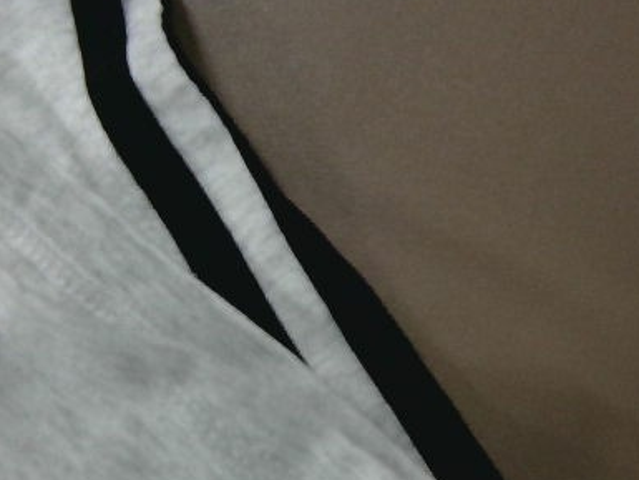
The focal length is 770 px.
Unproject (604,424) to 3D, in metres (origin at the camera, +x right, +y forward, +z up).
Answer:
(0.058, 0.152, -0.038)

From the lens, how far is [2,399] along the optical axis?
0.561ft

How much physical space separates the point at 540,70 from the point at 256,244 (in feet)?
0.23

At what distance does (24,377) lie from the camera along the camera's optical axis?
0.17m

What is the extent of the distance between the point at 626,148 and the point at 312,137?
0.219 feet

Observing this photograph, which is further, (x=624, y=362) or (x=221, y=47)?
(x=221, y=47)

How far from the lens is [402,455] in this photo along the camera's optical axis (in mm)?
156

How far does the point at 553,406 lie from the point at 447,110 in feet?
0.22

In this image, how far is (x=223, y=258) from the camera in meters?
0.17

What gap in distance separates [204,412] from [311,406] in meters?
0.02

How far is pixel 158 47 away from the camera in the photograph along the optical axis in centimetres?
17.2

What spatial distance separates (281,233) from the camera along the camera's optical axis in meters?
0.17

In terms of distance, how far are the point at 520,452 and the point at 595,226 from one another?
1.93 inches

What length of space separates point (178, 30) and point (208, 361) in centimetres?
7.4

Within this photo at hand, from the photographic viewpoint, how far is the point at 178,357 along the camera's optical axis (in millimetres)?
165

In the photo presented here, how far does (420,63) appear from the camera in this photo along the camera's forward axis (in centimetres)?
16.6

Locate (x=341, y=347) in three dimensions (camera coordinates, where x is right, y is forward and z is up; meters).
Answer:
(0.005, 0.161, -0.023)

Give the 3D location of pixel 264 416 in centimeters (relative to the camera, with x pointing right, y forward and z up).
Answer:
(-1.1, 16.0, -3.7)

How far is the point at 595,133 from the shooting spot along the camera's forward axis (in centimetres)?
15.9
